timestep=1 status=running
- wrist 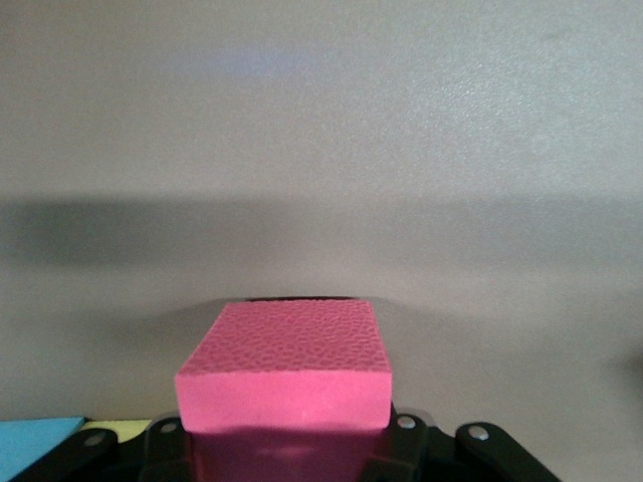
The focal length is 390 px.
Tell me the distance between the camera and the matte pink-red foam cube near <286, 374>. Around 10.3 cm
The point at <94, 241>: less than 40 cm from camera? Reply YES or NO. YES
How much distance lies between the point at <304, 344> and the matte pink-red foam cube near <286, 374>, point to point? Around 1.8 cm
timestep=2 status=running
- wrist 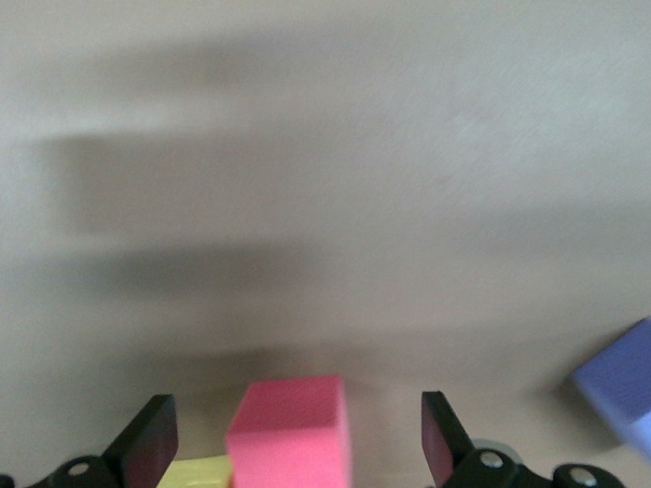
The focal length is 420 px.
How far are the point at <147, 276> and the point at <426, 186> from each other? Around 18.4 cm
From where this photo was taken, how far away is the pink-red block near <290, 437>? Around 20.9 cm
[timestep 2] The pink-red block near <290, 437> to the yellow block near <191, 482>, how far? Around 9.5 cm
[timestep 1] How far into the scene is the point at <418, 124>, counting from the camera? Around 15.9 cm
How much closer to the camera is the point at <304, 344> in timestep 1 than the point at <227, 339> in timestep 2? 14.8 cm
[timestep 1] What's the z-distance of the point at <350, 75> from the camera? Around 15.6 cm
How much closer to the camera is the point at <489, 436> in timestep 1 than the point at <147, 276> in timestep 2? 16.4 cm
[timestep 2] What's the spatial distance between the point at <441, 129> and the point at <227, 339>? Around 18.5 cm
